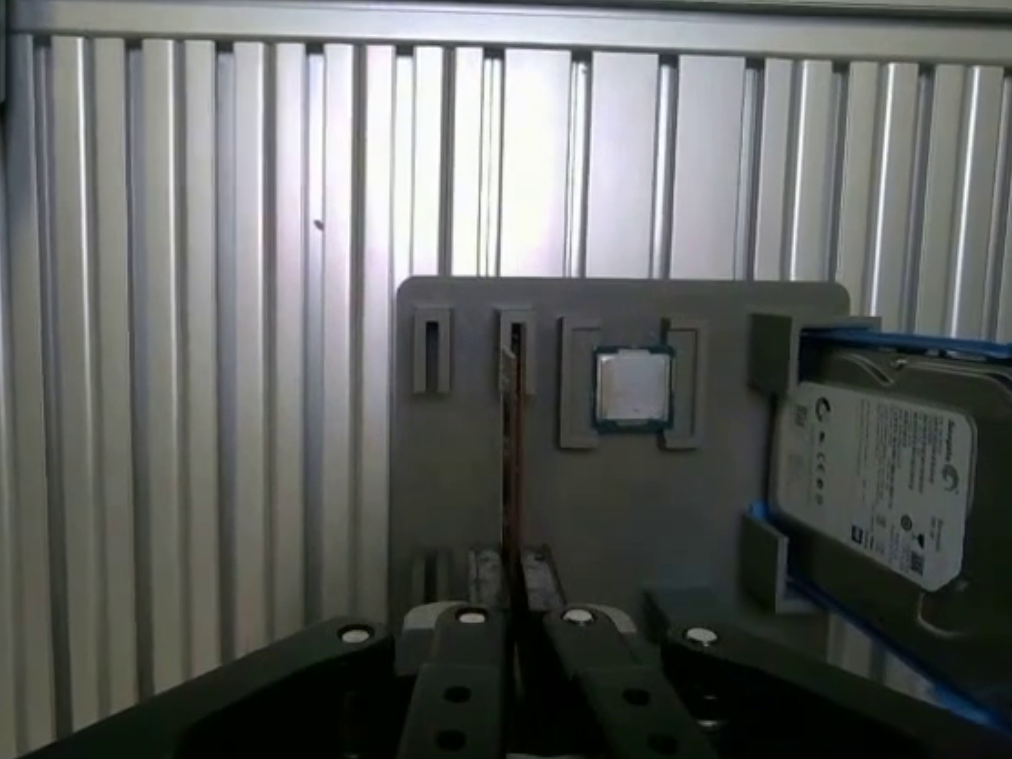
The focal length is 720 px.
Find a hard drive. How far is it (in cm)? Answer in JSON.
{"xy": [883, 479], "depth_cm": 24.8}
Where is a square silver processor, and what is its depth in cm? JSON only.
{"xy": [632, 388], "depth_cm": 31.5}
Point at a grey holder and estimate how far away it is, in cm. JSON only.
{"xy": [455, 472], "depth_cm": 32.8}
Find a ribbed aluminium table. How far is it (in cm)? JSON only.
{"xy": [202, 381], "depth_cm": 32.9}
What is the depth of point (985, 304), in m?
0.335
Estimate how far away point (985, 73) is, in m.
0.324
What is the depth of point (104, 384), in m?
0.328
